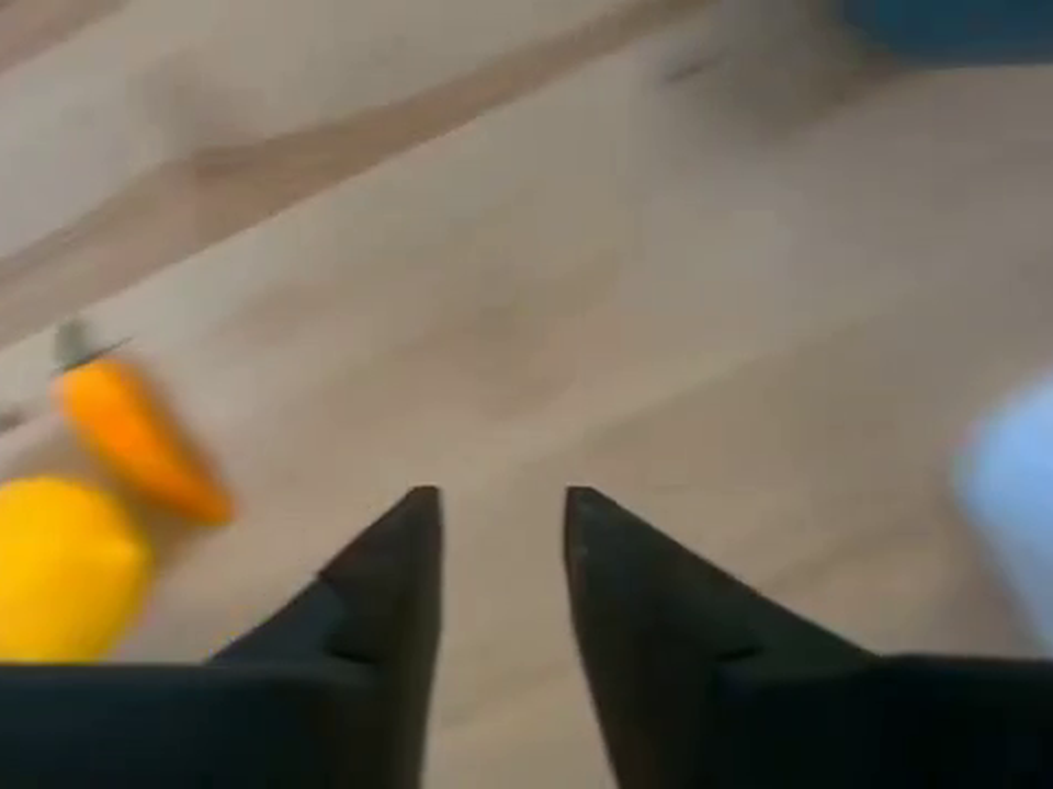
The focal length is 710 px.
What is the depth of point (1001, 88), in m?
0.178
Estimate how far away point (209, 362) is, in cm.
19.1
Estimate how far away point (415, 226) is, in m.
0.183
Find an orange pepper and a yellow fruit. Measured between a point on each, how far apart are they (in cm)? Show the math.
Orange pepper: at (117, 417), depth ≈ 18.3 cm
Yellow fruit: at (14, 588), depth ≈ 16.3 cm
Difference across the image ≈ 4.2 cm
Depth difference = 18.3 − 16.3 = 2.0 cm
Total distance = √(difference across the image² + depth difference²) = √(4.2² + 2.0²) = 4.7 cm
